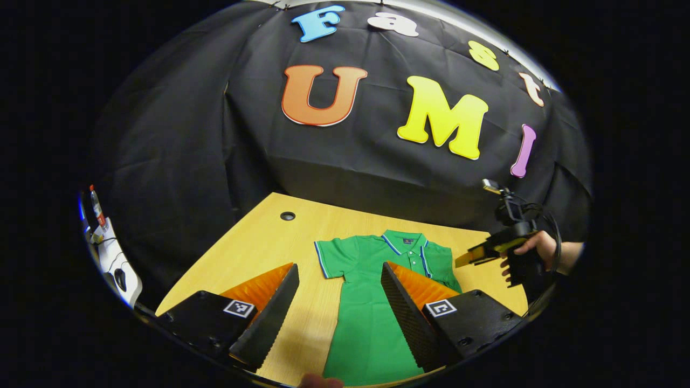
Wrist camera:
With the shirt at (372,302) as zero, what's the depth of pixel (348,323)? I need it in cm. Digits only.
-5.7
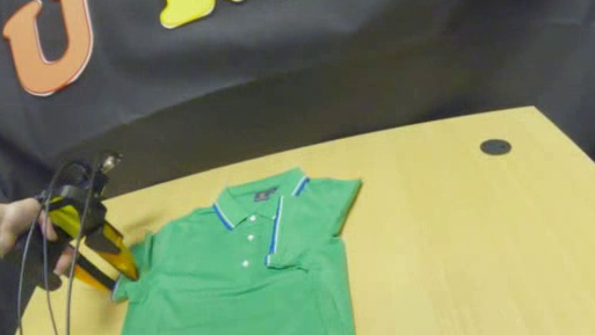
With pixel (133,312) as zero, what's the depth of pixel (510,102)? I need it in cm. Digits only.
17.4
